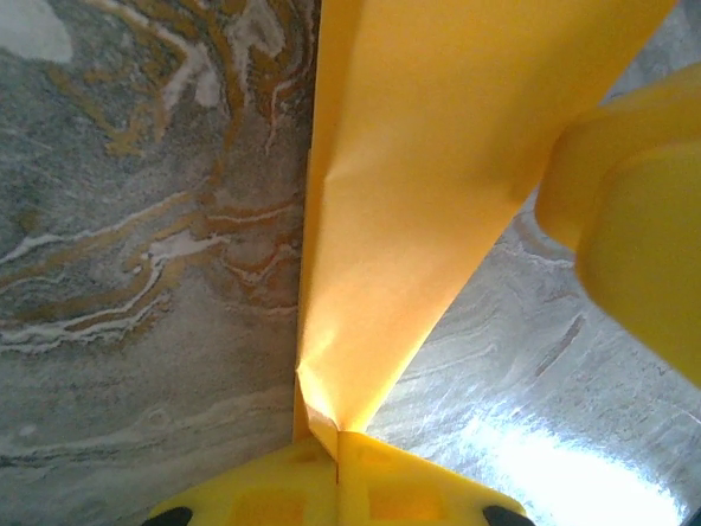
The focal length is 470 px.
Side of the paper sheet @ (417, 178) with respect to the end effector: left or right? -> right
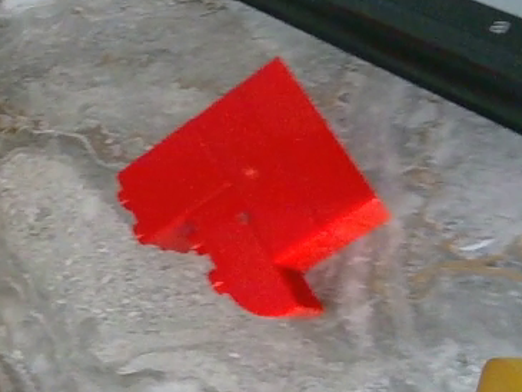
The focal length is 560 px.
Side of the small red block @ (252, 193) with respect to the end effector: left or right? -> right
